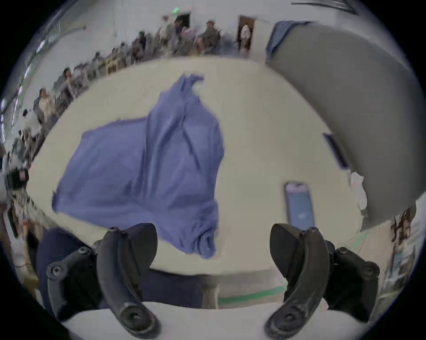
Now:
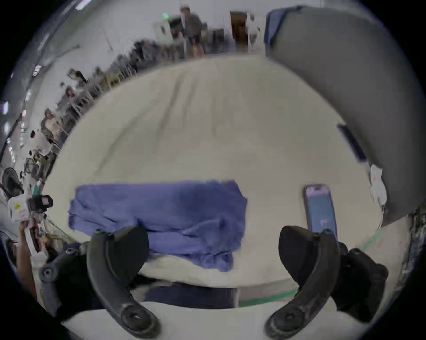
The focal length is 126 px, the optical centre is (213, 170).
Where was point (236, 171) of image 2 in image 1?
[222, 163]
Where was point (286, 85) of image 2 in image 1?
[278, 91]
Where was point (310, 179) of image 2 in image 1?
[291, 177]
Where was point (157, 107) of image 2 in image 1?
[152, 98]
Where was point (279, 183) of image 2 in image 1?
[262, 177]
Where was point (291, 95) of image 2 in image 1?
[282, 101]
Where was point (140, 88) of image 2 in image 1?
[137, 78]
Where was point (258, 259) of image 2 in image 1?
[240, 248]
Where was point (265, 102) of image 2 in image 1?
[256, 104]
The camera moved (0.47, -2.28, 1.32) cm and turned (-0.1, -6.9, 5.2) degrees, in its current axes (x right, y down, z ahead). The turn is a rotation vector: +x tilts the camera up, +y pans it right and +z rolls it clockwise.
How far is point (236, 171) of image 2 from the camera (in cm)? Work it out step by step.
Match in image 1: (222, 163)
Lens distortion: small
Corrected for the turn = (222, 163) rotated by (0.1, 6.9, -5.2) degrees = (237, 161)
Shift in y = 161 - 171 = -10 px
Pixels from centre = 161 - 170 = -9 px
Depth = (focal length * move down - pixels from centre * move ahead) / shift = (126 * (-2.28) - (-9) * 1.32) / (-10) = (-287.28 - (-11.88)) / (-10) = -275.4 / (-10) = 27.5 cm
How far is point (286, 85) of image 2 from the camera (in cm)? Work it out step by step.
Match in image 1: (278, 91)
Lens distortion: too large to triangulate
Depth by eye ~ 46.7 cm
